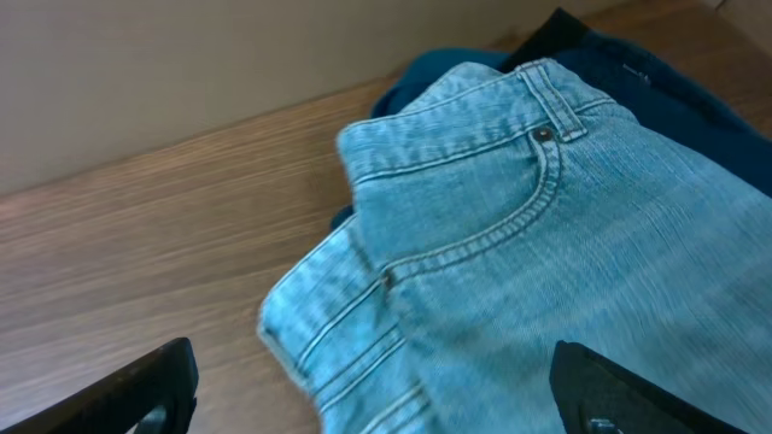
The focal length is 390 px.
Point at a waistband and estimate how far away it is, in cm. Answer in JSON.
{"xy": [398, 144], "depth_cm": 20.6}
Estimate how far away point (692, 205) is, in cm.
17.7
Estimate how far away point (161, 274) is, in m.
0.244
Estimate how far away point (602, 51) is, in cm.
23.9
